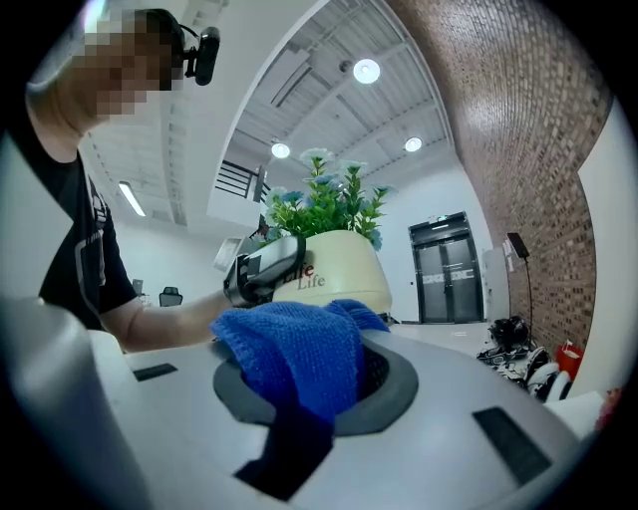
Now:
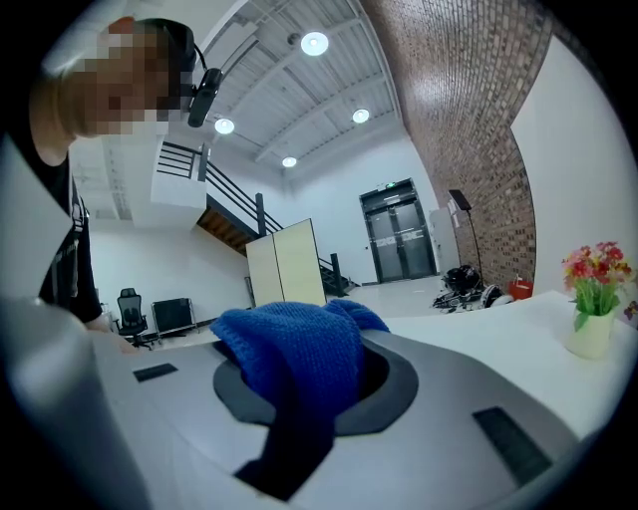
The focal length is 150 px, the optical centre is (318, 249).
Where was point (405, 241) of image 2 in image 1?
[454, 280]
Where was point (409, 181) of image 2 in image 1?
[462, 215]
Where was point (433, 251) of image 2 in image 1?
[482, 294]
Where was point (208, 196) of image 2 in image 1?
[261, 217]
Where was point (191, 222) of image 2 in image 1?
[242, 237]
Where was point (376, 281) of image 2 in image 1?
[417, 320]
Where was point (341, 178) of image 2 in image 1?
[391, 208]
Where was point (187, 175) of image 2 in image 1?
[244, 195]
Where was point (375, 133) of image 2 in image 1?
[426, 162]
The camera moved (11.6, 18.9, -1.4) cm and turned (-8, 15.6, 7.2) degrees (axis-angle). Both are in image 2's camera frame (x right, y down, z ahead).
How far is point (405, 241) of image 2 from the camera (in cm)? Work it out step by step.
In image 1: (454, 280)
Lens distortion: too large to triangulate
Estimated depth: about 457.2 cm
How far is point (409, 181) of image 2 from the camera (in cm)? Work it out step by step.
In image 1: (462, 215)
Lens distortion: too large to triangulate
Estimated depth: about 430.7 cm
